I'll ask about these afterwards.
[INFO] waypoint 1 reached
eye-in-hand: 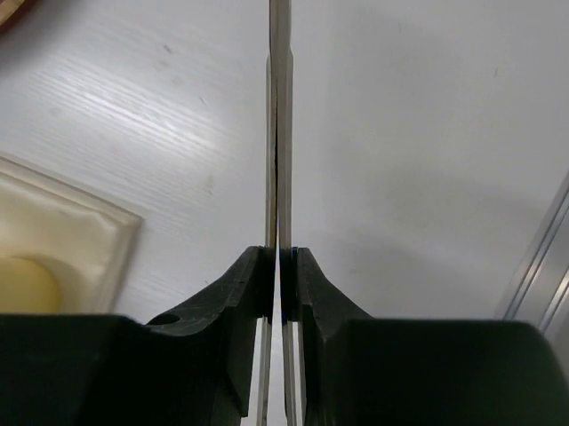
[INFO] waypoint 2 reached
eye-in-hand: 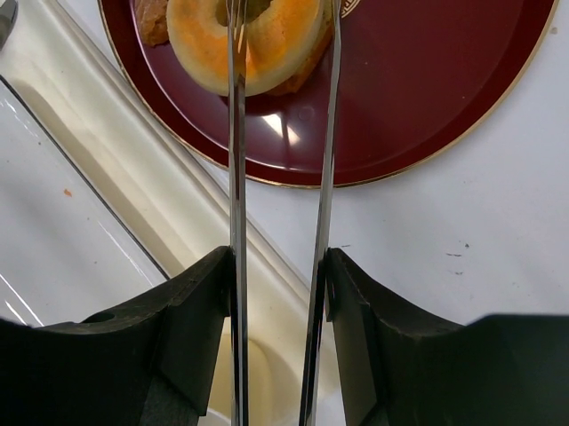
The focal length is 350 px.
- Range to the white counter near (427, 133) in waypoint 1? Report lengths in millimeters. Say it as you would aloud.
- Two hundred forty-two millimetres.
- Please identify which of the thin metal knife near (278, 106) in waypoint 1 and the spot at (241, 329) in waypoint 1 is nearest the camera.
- The spot at (241, 329) in waypoint 1.
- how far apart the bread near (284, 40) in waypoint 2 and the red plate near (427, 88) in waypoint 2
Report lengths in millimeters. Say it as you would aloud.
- One hundred twelve millimetres.
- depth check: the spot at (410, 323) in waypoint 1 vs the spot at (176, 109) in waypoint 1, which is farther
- The spot at (176, 109) in waypoint 1.
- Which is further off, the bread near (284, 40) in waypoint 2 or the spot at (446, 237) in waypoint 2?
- The spot at (446, 237) in waypoint 2.
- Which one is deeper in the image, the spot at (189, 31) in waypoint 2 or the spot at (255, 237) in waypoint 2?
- The spot at (255, 237) in waypoint 2.
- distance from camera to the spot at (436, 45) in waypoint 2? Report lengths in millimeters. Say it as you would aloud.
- Two hundred forty-one millimetres.
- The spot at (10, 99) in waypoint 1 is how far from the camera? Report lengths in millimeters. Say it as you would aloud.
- Two hundred thirty-six millimetres.
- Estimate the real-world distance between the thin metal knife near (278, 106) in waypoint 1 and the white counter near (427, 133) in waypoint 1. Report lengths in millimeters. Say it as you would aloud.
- One hundred five millimetres.
